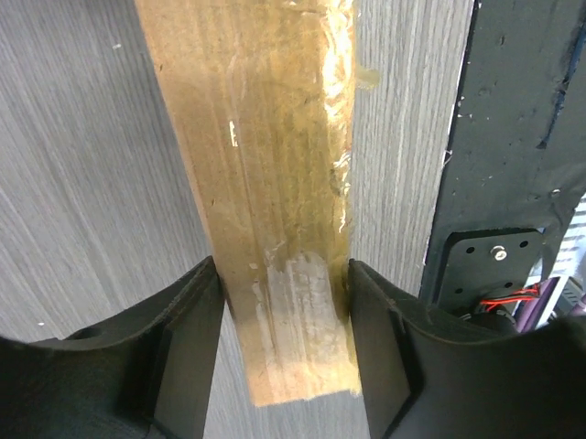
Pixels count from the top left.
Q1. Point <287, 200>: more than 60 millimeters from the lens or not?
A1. Yes

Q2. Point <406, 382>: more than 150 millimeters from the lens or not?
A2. No

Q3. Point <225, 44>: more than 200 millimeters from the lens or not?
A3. No

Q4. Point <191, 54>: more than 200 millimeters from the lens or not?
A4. No

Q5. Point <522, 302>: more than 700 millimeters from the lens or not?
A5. No

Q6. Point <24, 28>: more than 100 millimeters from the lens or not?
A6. Yes

